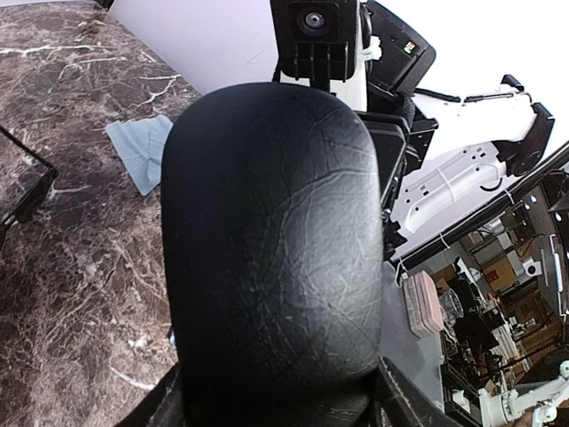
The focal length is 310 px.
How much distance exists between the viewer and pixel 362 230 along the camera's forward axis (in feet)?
0.25

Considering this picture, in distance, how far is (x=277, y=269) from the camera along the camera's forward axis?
70mm

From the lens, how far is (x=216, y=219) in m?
0.07

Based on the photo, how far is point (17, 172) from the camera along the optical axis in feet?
0.74

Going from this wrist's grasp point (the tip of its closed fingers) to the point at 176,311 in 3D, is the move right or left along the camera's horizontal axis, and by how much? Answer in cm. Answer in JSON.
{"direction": "left", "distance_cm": 2.8}

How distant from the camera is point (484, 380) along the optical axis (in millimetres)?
2664

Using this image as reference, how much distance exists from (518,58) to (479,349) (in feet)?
11.45

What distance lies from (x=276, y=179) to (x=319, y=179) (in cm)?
1.1

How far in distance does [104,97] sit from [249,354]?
43.6cm

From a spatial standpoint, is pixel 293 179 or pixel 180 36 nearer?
pixel 293 179

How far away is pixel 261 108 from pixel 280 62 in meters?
0.07

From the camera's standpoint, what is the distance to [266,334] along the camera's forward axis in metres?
0.07

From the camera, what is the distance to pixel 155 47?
60.3 cm

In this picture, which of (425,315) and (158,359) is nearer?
(158,359)

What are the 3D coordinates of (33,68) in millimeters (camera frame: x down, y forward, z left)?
(-199, 291, 333)

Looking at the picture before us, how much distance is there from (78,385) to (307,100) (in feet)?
0.83

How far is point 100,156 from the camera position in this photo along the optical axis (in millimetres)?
318

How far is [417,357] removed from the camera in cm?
58.5

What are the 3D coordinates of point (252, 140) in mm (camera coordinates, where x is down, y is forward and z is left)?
(-18, 73, 6)

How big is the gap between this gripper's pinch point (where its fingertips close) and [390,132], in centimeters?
11.6

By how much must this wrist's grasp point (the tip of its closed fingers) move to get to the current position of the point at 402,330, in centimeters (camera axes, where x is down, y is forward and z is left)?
(20.0, 50.9, -27.3)

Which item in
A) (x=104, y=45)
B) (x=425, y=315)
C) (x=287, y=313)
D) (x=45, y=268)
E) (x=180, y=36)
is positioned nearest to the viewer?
(x=287, y=313)

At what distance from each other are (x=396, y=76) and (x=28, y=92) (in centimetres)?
40.7

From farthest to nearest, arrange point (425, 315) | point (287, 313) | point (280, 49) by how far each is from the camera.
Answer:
point (425, 315)
point (280, 49)
point (287, 313)

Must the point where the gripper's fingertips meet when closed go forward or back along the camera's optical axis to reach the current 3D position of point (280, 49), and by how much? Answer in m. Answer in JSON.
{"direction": "forward", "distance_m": 0.030}

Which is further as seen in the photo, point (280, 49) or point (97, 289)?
point (97, 289)

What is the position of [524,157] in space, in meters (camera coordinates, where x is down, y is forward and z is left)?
(-0.077, 0.315, -0.335)
